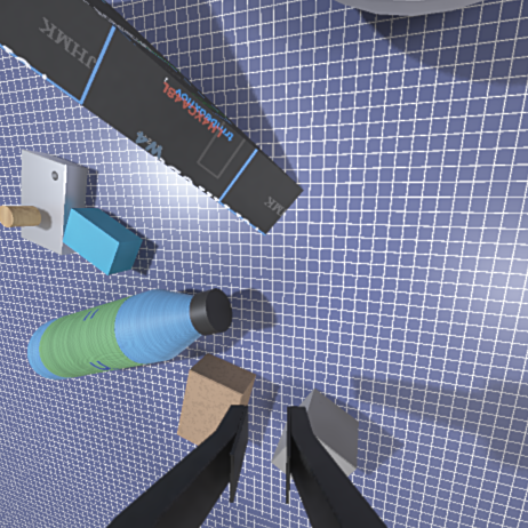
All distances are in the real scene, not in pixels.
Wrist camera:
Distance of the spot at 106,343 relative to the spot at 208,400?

roughly 8.1 centimetres

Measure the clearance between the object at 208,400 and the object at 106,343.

roughly 1.3 centimetres

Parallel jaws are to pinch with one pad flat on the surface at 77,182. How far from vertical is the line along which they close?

roughly 90°

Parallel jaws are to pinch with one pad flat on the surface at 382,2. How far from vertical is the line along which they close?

roughly 75°

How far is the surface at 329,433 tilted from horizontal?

roughly 90°

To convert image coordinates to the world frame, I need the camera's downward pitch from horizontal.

roughly 66°

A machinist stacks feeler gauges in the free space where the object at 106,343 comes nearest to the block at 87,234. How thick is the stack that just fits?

roughly 2.0 centimetres

